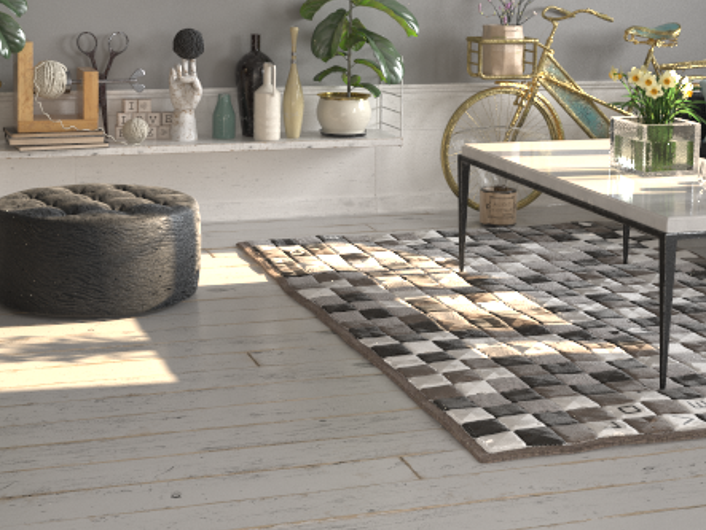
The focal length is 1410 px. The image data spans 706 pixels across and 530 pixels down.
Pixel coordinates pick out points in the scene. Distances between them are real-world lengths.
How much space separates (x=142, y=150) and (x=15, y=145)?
0.52 meters

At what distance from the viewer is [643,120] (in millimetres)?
4659

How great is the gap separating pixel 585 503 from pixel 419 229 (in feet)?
9.81

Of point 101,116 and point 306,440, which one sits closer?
point 306,440

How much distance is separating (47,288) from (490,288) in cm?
155

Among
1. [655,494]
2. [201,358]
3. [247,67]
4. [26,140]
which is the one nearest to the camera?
[655,494]

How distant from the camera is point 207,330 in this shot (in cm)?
461

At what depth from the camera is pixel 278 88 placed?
626 cm

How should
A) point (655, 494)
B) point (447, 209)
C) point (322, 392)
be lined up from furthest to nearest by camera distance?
point (447, 209) → point (322, 392) → point (655, 494)

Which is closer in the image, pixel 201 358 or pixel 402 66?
pixel 201 358

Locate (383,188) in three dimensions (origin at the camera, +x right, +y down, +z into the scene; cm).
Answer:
(14, -35, 655)

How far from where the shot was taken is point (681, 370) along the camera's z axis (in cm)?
421

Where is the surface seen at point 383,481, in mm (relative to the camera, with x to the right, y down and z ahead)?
(70, 499, 3412)

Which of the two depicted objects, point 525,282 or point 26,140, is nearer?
point 525,282

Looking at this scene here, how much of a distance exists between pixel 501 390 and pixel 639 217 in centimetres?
63

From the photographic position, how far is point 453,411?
3820mm

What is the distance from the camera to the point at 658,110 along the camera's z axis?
4.61 metres

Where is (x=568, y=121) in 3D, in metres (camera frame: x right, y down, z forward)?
(1.04, -0.69, 6.79)

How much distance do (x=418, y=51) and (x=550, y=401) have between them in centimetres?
291

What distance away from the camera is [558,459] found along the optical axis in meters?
3.57

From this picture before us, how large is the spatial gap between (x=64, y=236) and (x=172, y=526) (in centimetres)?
169

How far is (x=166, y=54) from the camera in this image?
6.09m

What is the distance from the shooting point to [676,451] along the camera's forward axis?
3.64 meters
